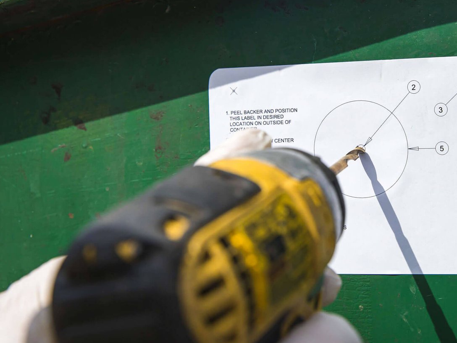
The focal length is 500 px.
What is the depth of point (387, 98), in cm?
36.4
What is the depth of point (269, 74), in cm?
37.3
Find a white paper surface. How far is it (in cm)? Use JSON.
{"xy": [392, 167], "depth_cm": 36.1}
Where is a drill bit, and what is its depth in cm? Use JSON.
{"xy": [345, 159], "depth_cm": 32.7}
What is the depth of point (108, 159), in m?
0.388
